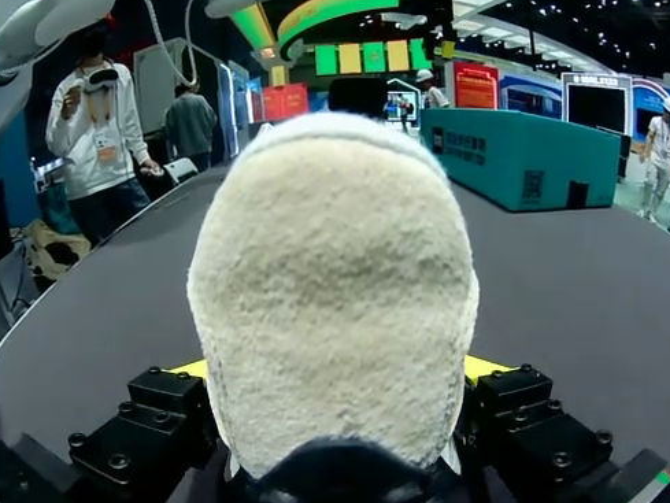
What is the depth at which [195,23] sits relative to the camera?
350.4cm

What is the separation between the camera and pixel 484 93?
4.393 meters

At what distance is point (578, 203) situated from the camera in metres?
0.344

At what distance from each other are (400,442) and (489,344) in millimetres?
129

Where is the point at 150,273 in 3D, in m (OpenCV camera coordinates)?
(-0.194, 0.023, 0.260)

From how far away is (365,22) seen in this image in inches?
177.89

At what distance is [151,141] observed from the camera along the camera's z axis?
8.085 feet

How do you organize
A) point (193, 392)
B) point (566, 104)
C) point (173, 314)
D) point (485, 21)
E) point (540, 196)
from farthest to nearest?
point (485, 21) > point (566, 104) > point (540, 196) > point (173, 314) > point (193, 392)

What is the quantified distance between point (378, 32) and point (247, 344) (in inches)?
254.14

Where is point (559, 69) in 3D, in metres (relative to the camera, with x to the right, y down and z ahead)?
(5.268, -4.316, 4.253)

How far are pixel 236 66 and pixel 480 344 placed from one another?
6.175 meters

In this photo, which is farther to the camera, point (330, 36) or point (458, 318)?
point (330, 36)

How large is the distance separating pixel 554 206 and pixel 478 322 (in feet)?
1.030

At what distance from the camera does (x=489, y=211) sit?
13.93 inches

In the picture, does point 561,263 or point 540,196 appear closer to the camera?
point 561,263

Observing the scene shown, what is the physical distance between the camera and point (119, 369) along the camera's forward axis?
142mm

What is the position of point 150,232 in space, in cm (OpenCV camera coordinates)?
(-28.3, -2.9, 38.0)

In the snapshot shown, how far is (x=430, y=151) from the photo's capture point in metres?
0.593

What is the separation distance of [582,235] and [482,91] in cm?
566.4

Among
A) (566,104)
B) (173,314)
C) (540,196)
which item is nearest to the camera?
(173,314)

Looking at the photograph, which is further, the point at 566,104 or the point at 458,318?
the point at 566,104

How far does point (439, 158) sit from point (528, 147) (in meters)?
0.262

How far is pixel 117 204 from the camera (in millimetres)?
1037
